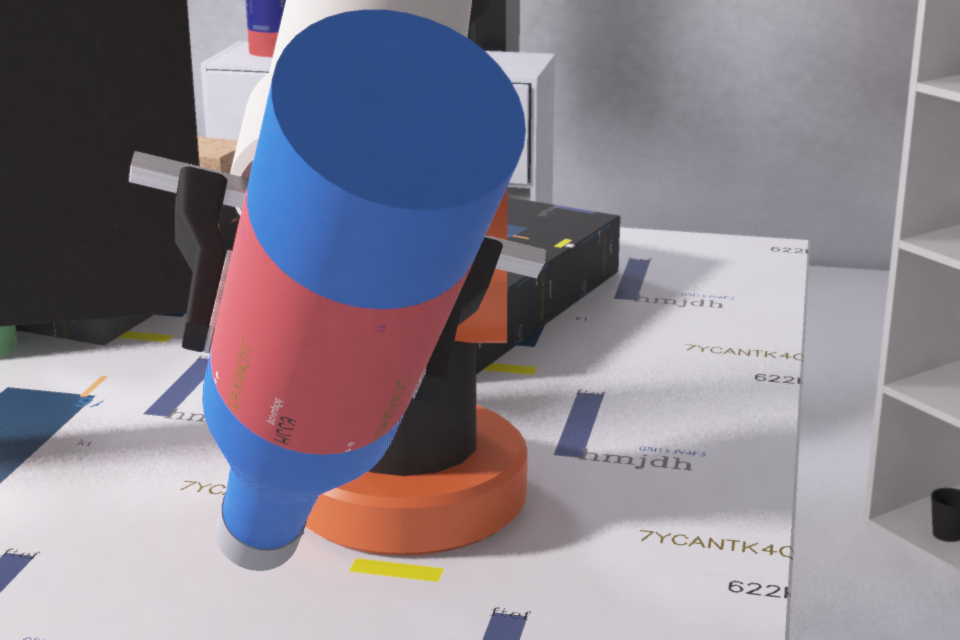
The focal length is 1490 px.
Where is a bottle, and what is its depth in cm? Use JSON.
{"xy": [348, 258], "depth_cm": 34.3}
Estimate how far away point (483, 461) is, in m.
0.82
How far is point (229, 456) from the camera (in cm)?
43.6
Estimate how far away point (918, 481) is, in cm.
274.1
